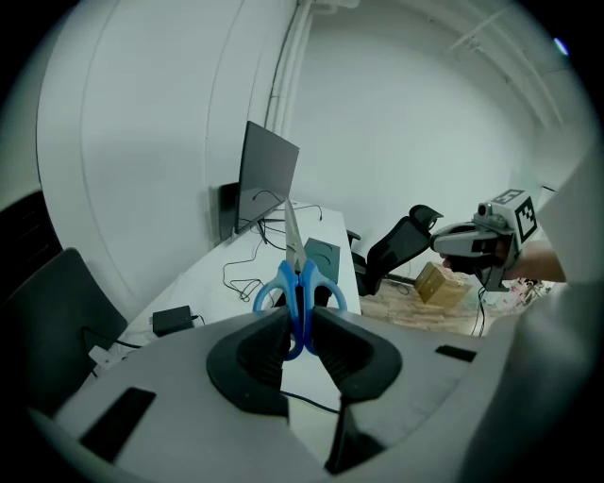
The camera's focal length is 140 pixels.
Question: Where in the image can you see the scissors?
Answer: (298,282)

